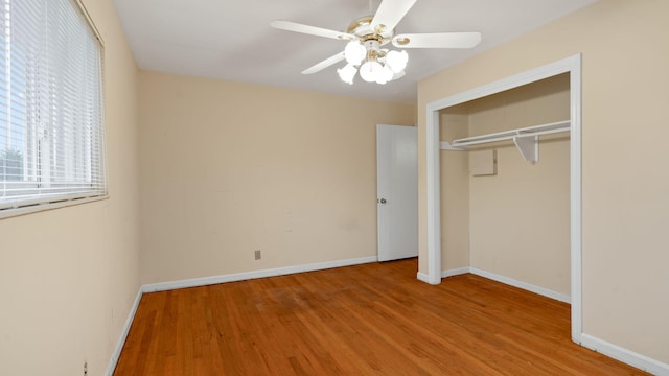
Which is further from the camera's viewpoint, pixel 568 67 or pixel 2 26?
pixel 568 67

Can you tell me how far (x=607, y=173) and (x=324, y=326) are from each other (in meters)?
2.39

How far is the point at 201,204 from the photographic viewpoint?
3785mm

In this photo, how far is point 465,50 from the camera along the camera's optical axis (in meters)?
3.08

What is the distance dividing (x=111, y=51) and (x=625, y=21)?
3.46m

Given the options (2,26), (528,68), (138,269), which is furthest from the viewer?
(138,269)

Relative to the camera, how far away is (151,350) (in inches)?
91.5

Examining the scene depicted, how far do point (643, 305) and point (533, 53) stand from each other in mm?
2004

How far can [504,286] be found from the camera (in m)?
3.63

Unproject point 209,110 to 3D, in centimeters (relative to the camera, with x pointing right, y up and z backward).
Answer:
(-148, 92, -381)

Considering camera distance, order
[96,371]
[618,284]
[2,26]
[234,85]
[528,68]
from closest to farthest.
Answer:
[2,26] < [96,371] < [618,284] < [528,68] < [234,85]

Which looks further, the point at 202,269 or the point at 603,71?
the point at 202,269

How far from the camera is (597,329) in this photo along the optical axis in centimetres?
227

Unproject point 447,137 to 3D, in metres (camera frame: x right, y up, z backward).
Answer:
(1.41, 0.63, -4.01)

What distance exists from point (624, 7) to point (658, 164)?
106cm

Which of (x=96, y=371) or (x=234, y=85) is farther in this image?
(x=234, y=85)

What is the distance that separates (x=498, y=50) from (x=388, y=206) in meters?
2.47

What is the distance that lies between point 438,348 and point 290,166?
2.77 metres

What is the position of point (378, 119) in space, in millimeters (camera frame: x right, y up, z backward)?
(674, 1039, -4879)

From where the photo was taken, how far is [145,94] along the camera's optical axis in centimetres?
353

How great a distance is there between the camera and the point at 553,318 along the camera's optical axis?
2.78 meters

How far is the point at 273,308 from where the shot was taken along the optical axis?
3.09 m

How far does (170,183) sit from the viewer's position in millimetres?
3648
